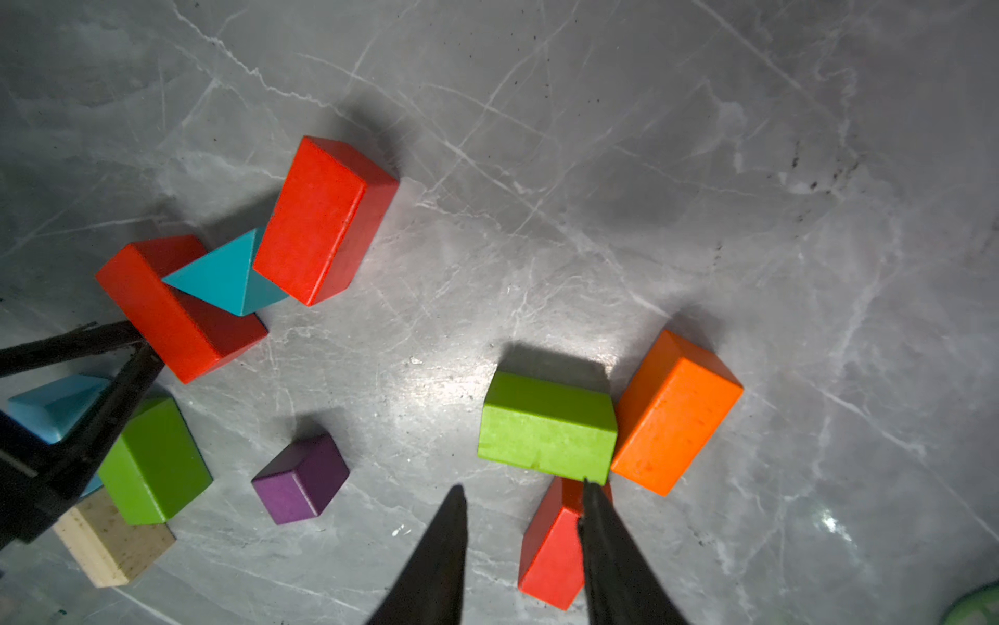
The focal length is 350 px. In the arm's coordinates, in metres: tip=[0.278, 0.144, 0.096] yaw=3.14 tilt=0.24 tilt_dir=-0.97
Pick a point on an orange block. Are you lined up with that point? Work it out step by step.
Orange block: pixel (681, 394)
Where the gripper would land: (534, 363)
Offset right in the picture ≈ 0.063 m
Offset up in the picture ≈ 0.003 m
Picture right, in the arm's axes = (cos(yaw), sin(yaw)) = (cos(3.14), sin(3.14)) = (-1.000, 0.002)
Picture up, in the arm's axes = (-sin(yaw), cos(yaw)) = (-0.002, -1.000)
Move = offset right × picture right + offset up × picture up = 0.063 × (-1.000, 0.002) + 0.003 × (-0.002, -1.000) = (-0.063, -0.003) m
Goal = tip + move = (0.278, 0.144) + (-0.063, -0.003) = (0.215, 0.141) m
Distance to move = √((-0.063)² + (-0.003)²) = 0.063 m
Lined up (within 0.02 m)? 0.063 ≥ 0.02, so no
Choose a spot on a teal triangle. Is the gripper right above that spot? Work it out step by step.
Teal triangle: pixel (216, 278)
Where the gripper would land: (534, 363)
Offset right in the picture ≈ -0.140 m
Offset up in the picture ≈ 0.043 m
Picture right, in the arm's axes = (cos(yaw), sin(yaw)) = (cos(3.14), sin(3.14)) = (-1.000, 0.002)
Picture up, in the arm's axes = (-sin(yaw), cos(yaw)) = (-0.002, -1.000)
Move = offset right × picture right + offset up × picture up = -0.140 × (-1.000, 0.002) + 0.043 × (-0.002, -1.000) = (0.140, -0.043) m
Goal = tip + move = (0.278, 0.144) + (0.140, -0.043) = (0.418, 0.101) m
Distance to move = √(0.140² + (-0.043)²) = 0.146 m
Lined up (within 0.02 m)? 0.146 ≥ 0.02, so no
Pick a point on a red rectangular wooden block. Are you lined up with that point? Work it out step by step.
Red rectangular wooden block: pixel (192, 333)
Where the gripper would land: (534, 363)
Offset right in the picture ≈ -0.159 m
Offset up in the picture ≈ 0.019 m
Picture right, in the arm's axes = (cos(yaw), sin(yaw)) = (cos(3.14), sin(3.14)) = (-1.000, 0.002)
Picture up, in the arm's axes = (-sin(yaw), cos(yaw)) = (-0.002, -1.000)
Move = offset right × picture right + offset up × picture up = -0.159 × (-1.000, 0.002) + 0.019 × (-0.002, -1.000) = (0.159, -0.019) m
Goal = tip + move = (0.278, 0.144) + (0.159, -0.019) = (0.437, 0.125) m
Distance to move = √(0.159² + (-0.019)²) = 0.160 m
Lined up (within 0.02 m)? 0.160 ≥ 0.02, so no
